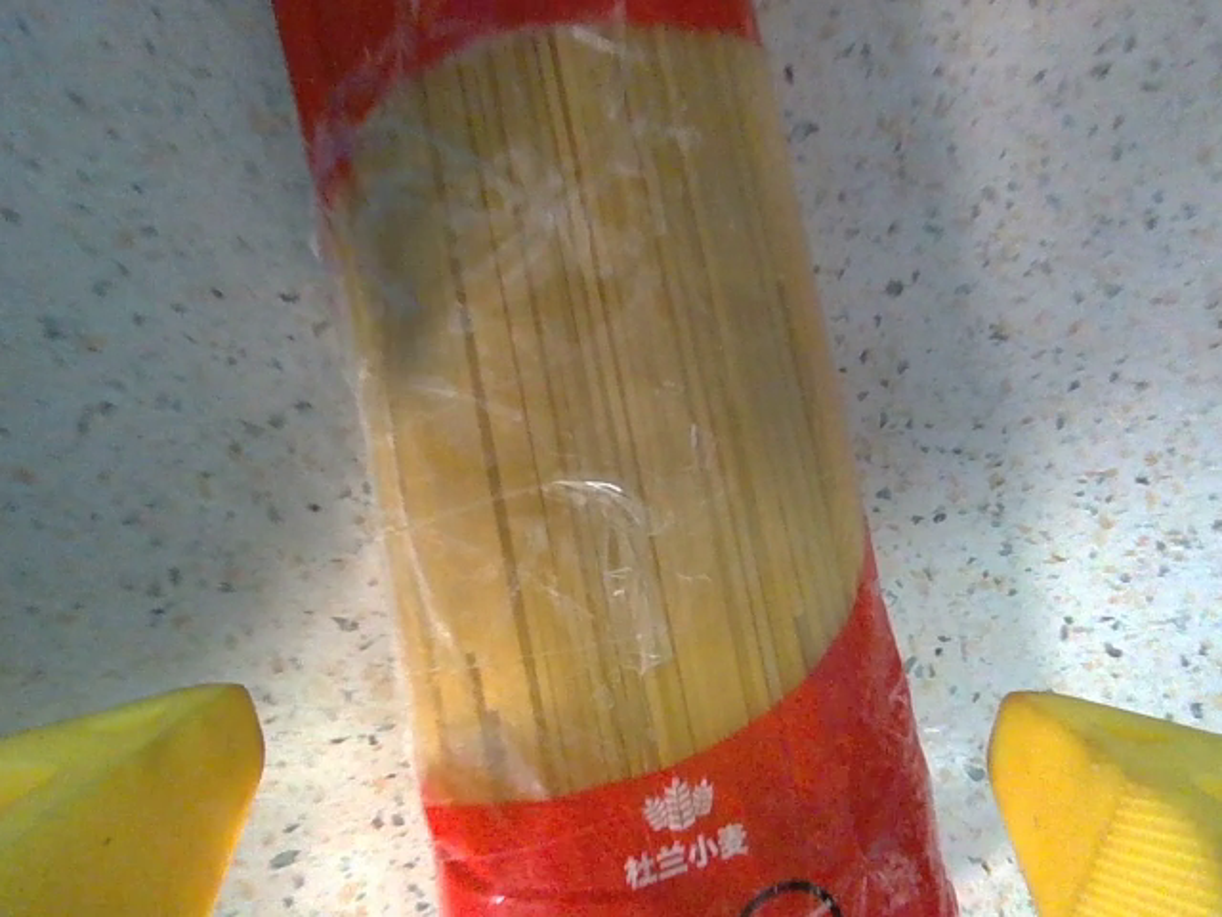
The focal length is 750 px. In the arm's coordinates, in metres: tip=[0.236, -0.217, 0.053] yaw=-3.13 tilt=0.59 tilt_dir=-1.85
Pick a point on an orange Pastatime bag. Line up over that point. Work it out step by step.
Orange Pastatime bag: at (663, 725)
Spot straight below the gripper: (603, 703)
Gap right in the picture ≈ 0.009 m
Gap up in the picture ≈ -0.003 m
Picture right, in the arm's axes = (cos(yaw), sin(yaw)) = (cos(-3.13), sin(-3.13)) = (-1.000, -0.012)
Picture up, in the arm's axes = (-sin(yaw), cos(yaw)) = (0.012, -1.000)
Move = gap right · picture right + gap up · picture up = 0.009 · (-1.000, -0.012) + (-0.003) · (0.012, -1.000) = (-0.009, 0.003) m
New position = tip + move = (0.236, -0.217) + (-0.009, 0.003) = (0.227, -0.214) m
Length of the move = √((-0.009)² + 0.003²) = 0.009 m
Lined up before the move (within 0.02 m)? 0.009 < 0.02, so yes
